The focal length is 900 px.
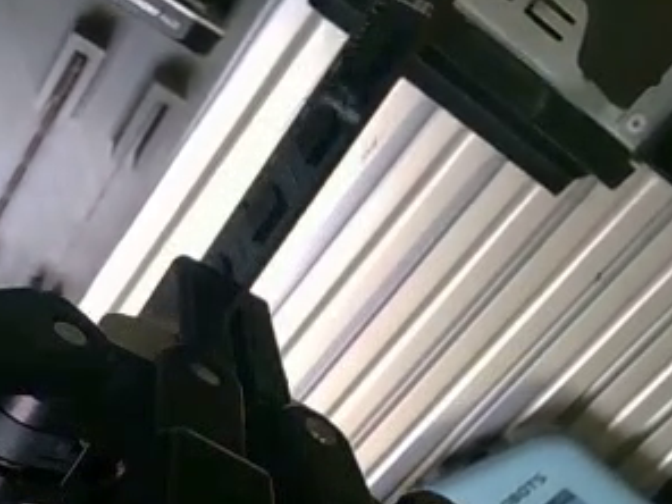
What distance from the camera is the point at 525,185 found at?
1.361ft

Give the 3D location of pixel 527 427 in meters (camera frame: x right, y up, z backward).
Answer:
(0.094, -0.088, -0.462)

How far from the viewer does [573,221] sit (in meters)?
0.424

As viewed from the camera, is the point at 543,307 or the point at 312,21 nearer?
the point at 312,21

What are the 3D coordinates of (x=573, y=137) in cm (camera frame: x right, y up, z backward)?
(5.7, 2.8, -24.0)

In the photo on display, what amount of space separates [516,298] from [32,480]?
356 mm

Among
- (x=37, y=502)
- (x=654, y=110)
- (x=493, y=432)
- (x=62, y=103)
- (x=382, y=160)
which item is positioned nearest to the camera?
(x=37, y=502)

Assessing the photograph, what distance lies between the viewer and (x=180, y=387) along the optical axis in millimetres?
107

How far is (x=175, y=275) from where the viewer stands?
147 millimetres

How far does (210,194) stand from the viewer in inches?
15.46

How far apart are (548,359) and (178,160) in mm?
202

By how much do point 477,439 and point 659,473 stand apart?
0.328 feet

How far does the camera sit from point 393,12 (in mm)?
143

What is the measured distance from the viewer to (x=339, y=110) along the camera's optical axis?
145 millimetres

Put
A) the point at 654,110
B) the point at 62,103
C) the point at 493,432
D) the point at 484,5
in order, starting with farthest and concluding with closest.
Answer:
the point at 493,432 > the point at 62,103 > the point at 654,110 > the point at 484,5

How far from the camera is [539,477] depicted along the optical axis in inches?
17.17

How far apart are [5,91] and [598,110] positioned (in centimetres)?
23.4

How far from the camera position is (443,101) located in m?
0.250

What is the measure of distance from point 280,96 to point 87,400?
0.959ft

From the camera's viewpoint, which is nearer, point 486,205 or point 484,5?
point 484,5

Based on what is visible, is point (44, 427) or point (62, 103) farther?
point (62, 103)

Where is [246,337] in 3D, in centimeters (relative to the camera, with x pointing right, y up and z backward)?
(-1.4, -1.3, -13.7)
